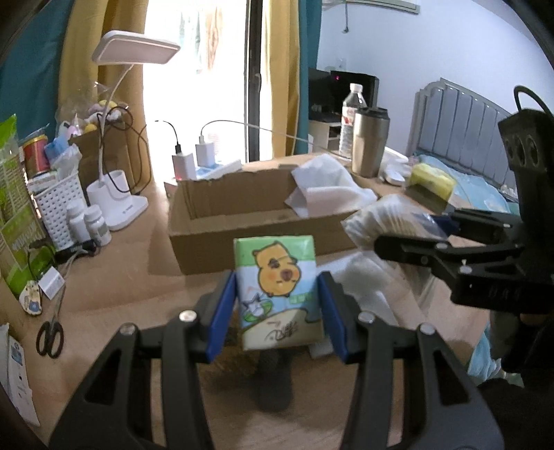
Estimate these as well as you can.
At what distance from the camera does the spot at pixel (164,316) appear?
Approximately 18.3 cm.
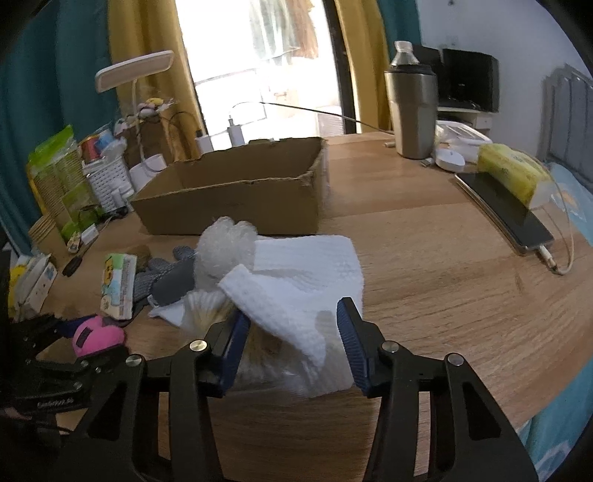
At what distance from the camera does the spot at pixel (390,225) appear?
Approximately 22.0 cm.
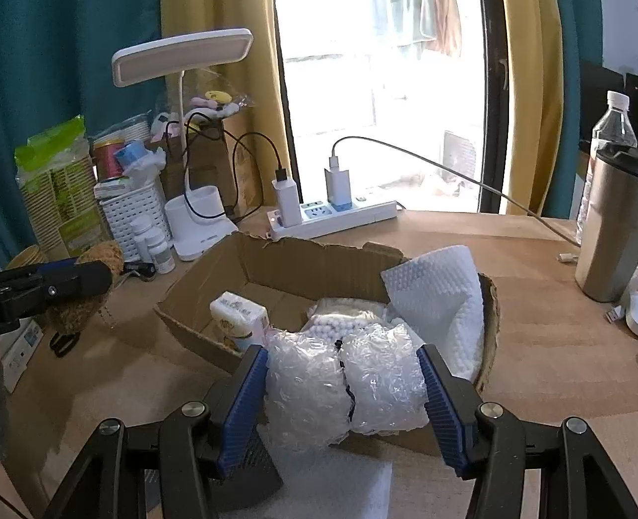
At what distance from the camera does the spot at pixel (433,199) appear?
Approximately 193.8 cm.
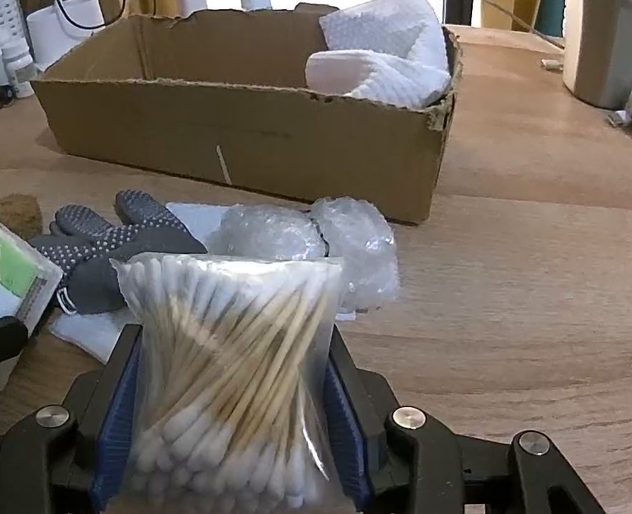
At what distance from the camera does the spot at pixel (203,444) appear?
Approximately 9.1 cm.
